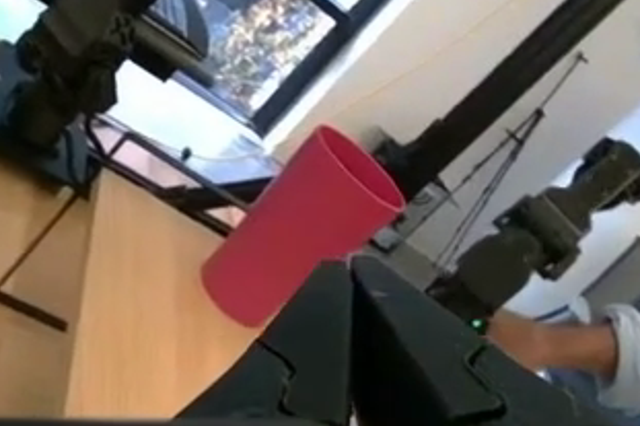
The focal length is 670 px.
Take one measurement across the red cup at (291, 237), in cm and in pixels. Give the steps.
Actual span: about 14.4 cm
Edges: (222, 307), (372, 157)
Apparent span = sqrt((372 - 222)^2 + (307 - 157)^2) = 212 px
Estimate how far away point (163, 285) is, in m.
0.424
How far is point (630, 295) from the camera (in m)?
2.608
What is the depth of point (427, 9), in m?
3.047
